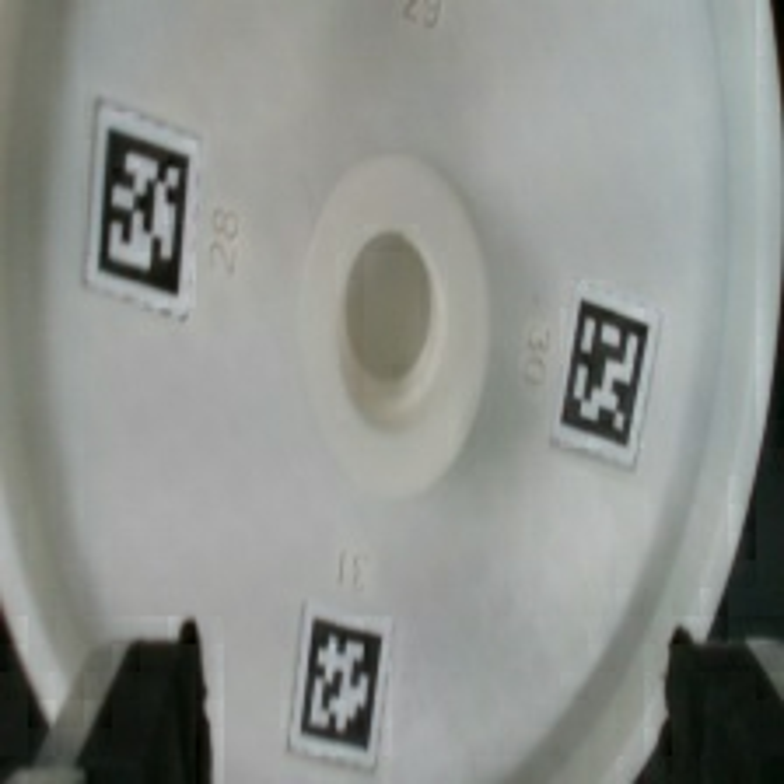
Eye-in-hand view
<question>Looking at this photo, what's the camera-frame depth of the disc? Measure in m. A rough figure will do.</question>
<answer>about 0.14 m</answer>
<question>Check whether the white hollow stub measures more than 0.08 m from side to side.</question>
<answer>no</answer>
